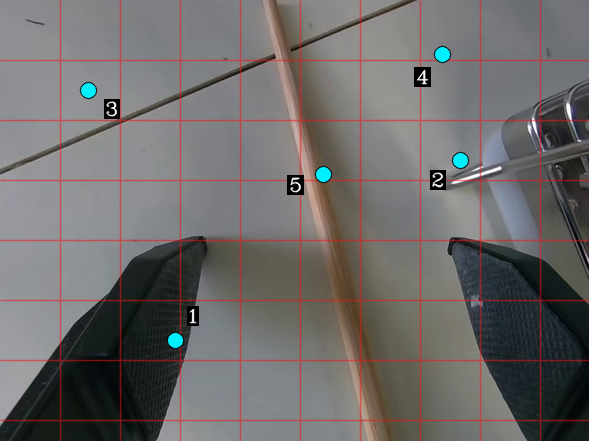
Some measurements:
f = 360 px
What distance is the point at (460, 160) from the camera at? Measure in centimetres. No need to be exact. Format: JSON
{"estimate_cm": 12}
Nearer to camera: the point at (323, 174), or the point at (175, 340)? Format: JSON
{"estimate": "point at (175, 340)"}
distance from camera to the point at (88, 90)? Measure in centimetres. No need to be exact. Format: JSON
{"estimate_cm": 11}
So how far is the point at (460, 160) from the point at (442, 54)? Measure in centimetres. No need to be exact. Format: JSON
{"estimate_cm": 4}
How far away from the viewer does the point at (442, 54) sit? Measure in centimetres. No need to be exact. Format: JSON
{"estimate_cm": 13}
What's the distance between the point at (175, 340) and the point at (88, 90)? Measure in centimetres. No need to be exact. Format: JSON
{"estimate_cm": 8}
